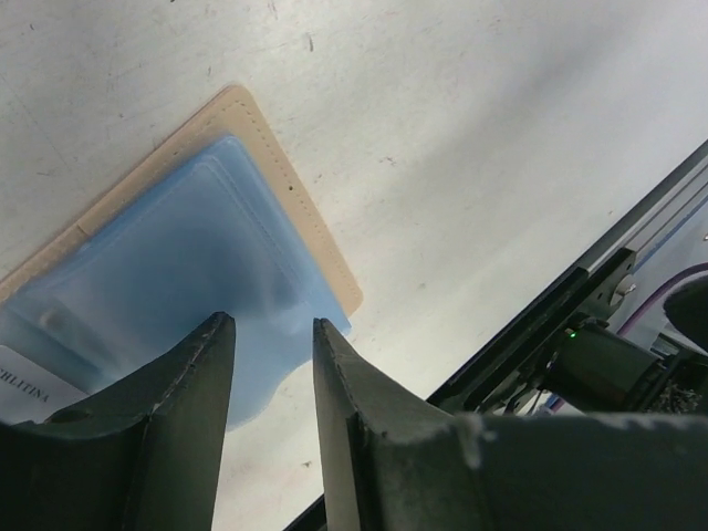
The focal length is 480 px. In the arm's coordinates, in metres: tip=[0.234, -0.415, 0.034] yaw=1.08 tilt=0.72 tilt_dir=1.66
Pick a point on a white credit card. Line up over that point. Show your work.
White credit card: at (4, 387)
Going straight down, the gripper lands at: (239, 299)
Gap right in the picture ≈ -0.072 m
Gap up in the picture ≈ -0.003 m
Picture right, in the arm's axes = (cos(yaw), sin(yaw)) = (cos(1.08), sin(1.08)) = (0.471, 0.882)
Picture up, in the arm's axes = (-sin(yaw), cos(yaw)) = (-0.882, 0.471)
Move = gap right × picture right + gap up × picture up = -0.072 × (0.471, 0.882) + (-0.003) × (-0.882, 0.471) = (-0.031, -0.065) m
Target = tip + move = (0.234, -0.415) + (-0.031, -0.065) = (0.203, -0.480) m
Distance to move = √((-0.031)² + (-0.065)²) = 0.072 m
Lined up before moving (within 0.02 m)? 0.072 ≥ 0.02, so no
